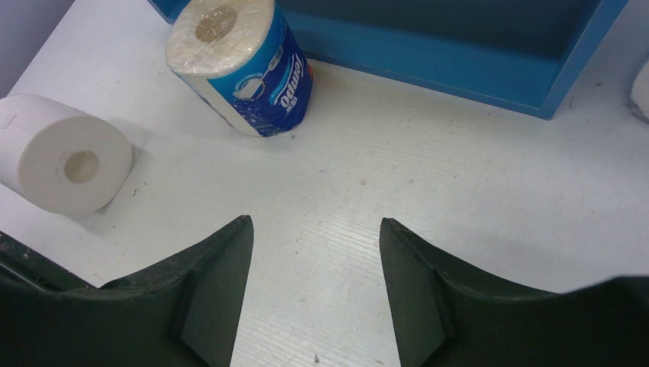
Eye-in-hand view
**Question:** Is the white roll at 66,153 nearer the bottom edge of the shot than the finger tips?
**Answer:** no

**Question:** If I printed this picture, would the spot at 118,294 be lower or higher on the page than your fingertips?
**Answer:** lower

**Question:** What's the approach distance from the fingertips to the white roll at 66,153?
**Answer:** 15.4cm

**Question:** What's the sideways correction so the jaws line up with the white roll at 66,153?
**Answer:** 25.5cm left

